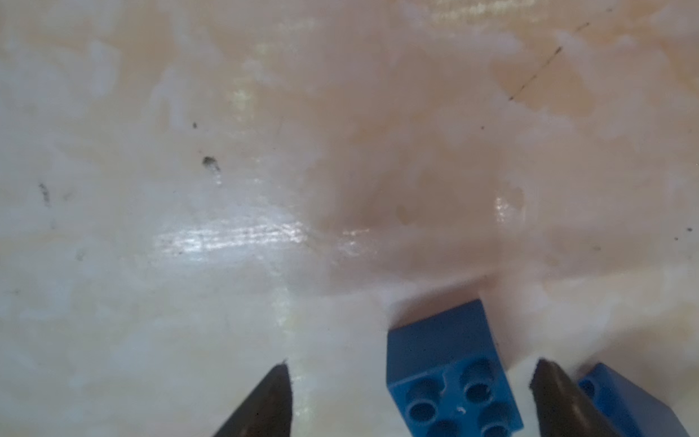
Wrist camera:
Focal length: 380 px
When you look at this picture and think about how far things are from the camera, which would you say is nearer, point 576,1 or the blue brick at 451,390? Point 576,1.
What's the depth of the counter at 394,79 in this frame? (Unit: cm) 9.1 centimetres.
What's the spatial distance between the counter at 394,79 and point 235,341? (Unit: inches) 3.6 inches.
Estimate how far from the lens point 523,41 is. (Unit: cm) 8.3 centimetres.
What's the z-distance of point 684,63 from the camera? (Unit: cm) 8.0 centimetres.
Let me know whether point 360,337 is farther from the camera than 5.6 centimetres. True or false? True.
